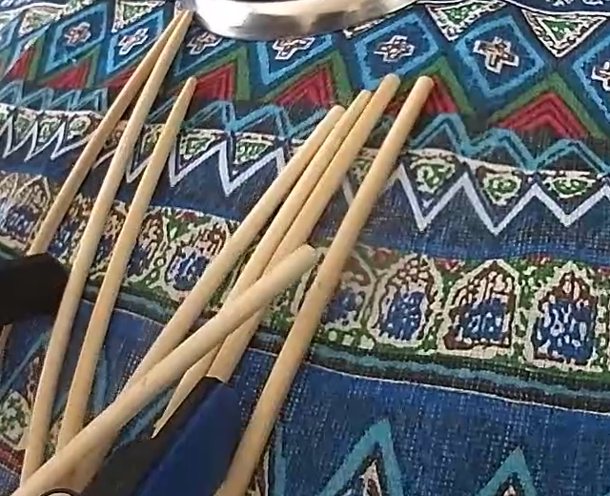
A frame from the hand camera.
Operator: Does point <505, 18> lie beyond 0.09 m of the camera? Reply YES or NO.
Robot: YES
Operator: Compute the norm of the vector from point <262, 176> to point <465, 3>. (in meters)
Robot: 0.096 m
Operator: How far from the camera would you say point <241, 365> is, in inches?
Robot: 5.2 in
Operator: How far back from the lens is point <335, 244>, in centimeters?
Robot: 14.4 cm
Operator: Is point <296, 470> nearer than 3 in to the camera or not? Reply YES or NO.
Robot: NO
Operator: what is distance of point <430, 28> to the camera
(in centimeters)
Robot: 18.7 cm
